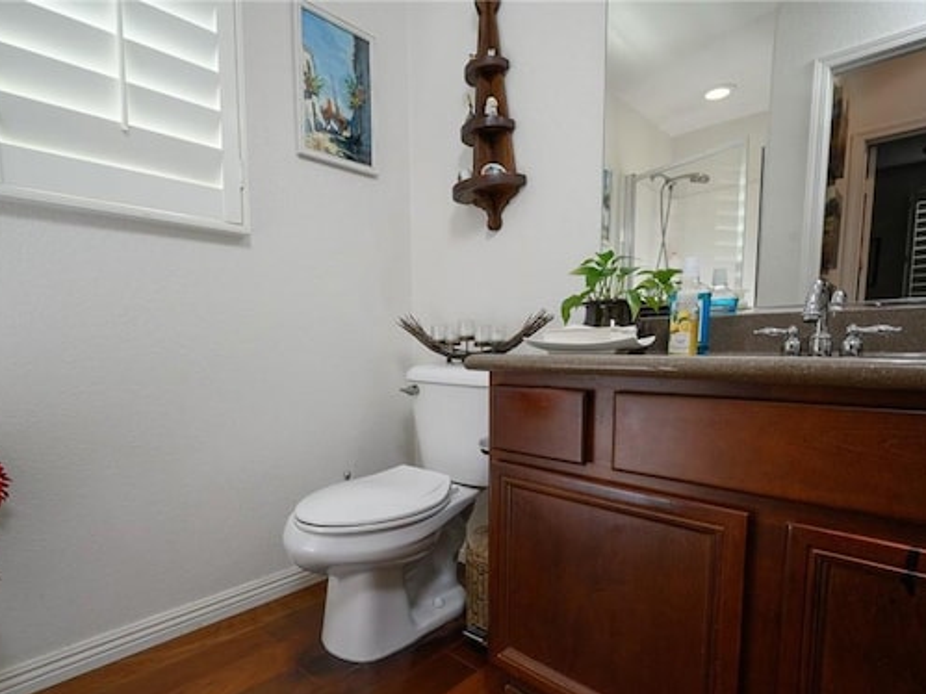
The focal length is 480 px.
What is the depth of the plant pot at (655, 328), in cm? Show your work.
Endpoints: (662, 306), (662, 353)
Actual span ≈ 12.8 cm
Span in pixels = 353 − 306 = 47 px
Depth = focal length × actual span ÷ span in pixels = 480 × 12.8 ÷ 47 = 130.7 cm
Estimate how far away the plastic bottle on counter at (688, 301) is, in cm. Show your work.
Endpoints: (695, 259), (686, 356)
Actual span ≈ 23.4 cm
Span in pixels = √((695 − 686)² + (356 − 259)²) = 97 px
Depth = focal length × actual span ÷ span in pixels = 480 × 23.4 ÷ 97 = 115.8 cm
